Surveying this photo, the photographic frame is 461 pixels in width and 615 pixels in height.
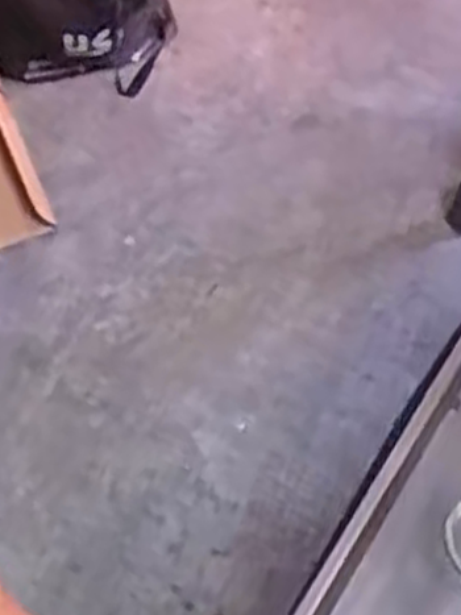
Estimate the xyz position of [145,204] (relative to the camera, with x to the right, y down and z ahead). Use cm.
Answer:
(-14.0, -17.2, 174.1)

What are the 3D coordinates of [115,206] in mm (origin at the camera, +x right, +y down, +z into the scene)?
(-189, -169, 1739)

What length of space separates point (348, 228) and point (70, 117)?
51.7cm

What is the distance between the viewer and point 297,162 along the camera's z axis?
5.808 ft

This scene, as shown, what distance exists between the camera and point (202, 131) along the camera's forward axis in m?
1.846

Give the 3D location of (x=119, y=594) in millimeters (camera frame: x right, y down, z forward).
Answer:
(-143, 374, 1408)

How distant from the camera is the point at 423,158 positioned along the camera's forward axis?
5.723 feet

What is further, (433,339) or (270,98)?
(270,98)

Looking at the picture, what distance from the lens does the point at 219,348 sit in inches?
62.05

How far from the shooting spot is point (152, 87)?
187.7 centimetres

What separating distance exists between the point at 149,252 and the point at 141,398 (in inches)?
10.11

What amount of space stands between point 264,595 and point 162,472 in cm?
22.9

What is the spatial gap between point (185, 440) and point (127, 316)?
0.226 meters

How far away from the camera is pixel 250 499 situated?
1.458 metres

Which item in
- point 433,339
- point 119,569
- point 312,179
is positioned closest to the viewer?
point 119,569

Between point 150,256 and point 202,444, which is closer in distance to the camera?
point 202,444

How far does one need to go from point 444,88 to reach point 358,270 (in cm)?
38.9

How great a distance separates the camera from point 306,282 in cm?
162.5

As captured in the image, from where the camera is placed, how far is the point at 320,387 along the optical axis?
60.04 inches

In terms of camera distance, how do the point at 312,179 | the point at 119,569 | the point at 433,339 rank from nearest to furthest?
1. the point at 119,569
2. the point at 433,339
3. the point at 312,179

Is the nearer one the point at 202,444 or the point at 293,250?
the point at 202,444

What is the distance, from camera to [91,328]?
160.7 cm

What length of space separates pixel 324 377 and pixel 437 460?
741 mm
